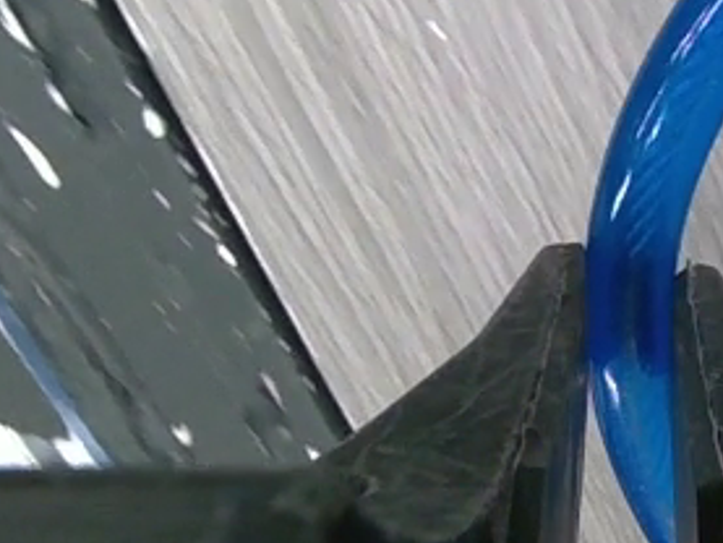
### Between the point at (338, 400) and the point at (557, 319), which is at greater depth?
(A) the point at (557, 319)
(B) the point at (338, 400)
(B) the point at (338, 400)

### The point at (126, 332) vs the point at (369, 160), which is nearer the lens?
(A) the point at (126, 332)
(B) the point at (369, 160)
(B) the point at (369, 160)

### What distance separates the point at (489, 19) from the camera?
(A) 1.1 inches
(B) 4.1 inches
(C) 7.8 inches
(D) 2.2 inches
(C) 7.8 inches

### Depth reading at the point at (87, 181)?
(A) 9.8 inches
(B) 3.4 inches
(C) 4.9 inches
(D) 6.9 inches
(A) 9.8 inches

